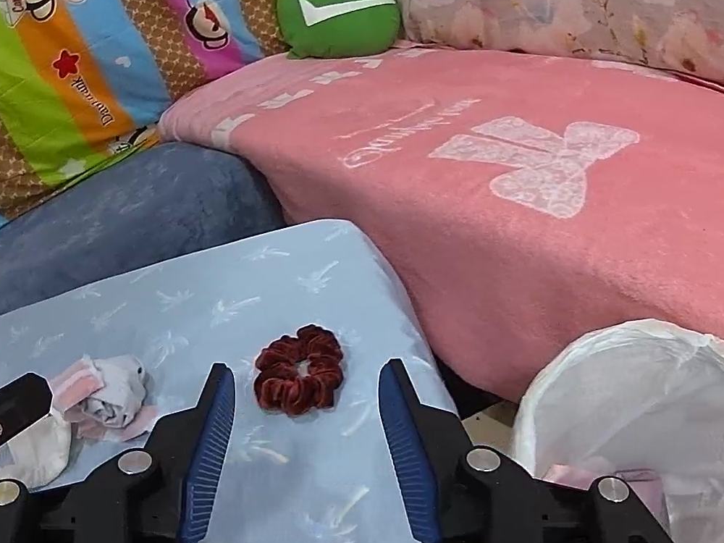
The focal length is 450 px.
(1) width check, the dark red scrunchie @ (280,388) vs 10cm: is it wider
Solution: Nope
(2) Say which is more distant from the camera: the green round cushion @ (316,28) or the white bag @ (662,397).
Solution: The green round cushion is farther.
(3) Find which of the pink blanket @ (541,202) and the dark red scrunchie @ (280,388) lies farther from the camera.
Solution: The pink blanket is further.
